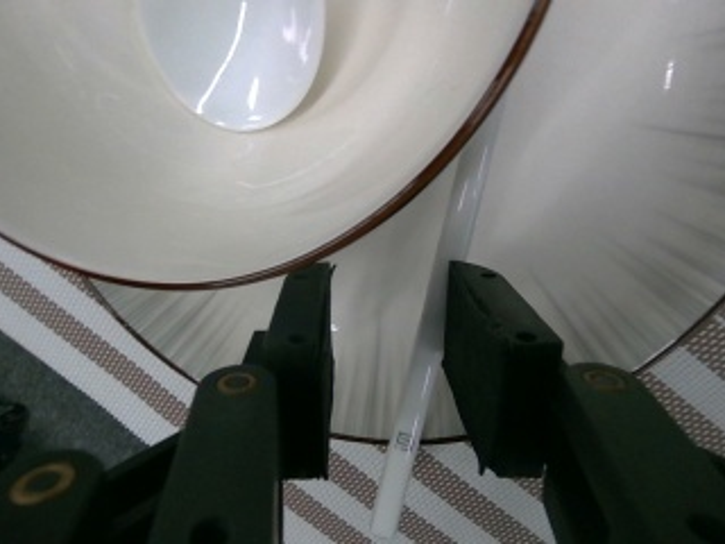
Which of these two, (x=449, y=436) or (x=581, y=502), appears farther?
(x=449, y=436)

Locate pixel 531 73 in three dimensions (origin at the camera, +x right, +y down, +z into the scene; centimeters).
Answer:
(4.2, -5.0, 12.4)

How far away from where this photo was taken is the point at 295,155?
0.387ft

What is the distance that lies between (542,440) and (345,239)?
0.143 ft

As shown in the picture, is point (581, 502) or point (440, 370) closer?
point (581, 502)

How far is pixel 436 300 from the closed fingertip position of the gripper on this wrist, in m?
0.010

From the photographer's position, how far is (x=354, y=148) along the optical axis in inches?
4.44

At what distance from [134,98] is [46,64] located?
0.060 ft

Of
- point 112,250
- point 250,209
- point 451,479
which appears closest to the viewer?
point 112,250

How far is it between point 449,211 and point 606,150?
42 millimetres

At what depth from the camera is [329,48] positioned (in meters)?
0.115

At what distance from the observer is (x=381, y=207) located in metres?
0.069

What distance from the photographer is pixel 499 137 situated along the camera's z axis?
0.428ft

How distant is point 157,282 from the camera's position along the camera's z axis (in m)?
0.080

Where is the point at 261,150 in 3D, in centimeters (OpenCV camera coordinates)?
(-2.5, -3.0, 11.9)

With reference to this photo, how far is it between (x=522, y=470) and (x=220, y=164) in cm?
9.2

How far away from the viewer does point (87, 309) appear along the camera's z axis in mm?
175

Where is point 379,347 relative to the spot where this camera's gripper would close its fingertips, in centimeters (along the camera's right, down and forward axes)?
(-0.2, 1.5, 3.5)

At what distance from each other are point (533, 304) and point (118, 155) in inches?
4.36

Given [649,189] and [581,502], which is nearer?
[581,502]

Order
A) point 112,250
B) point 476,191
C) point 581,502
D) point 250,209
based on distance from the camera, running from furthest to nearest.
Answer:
point 476,191 > point 250,209 > point 112,250 > point 581,502

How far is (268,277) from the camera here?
7.6 centimetres

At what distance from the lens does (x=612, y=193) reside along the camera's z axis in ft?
0.413

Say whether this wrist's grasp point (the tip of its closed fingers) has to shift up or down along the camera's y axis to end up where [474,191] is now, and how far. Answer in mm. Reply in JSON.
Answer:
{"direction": "up", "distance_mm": 29}

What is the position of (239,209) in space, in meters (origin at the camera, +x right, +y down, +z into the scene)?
(-0.027, -0.014, 0.107)

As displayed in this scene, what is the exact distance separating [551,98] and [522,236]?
3.6 centimetres

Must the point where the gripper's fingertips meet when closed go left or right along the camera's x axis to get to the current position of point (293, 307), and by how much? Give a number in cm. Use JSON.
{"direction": "left", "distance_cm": 2.0}
